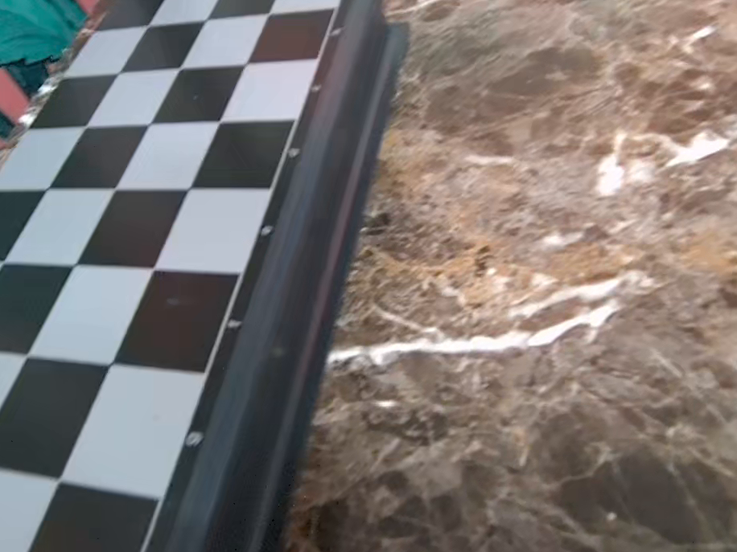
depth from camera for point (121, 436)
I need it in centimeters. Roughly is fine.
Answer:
13 centimeters
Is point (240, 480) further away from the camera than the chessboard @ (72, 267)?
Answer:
Nope
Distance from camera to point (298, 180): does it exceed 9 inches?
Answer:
Nope
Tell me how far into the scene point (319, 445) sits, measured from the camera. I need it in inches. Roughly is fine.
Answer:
6 inches
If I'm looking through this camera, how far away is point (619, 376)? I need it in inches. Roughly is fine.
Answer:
6 inches
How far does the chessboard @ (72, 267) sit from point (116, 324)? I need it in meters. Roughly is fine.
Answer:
0.03 meters
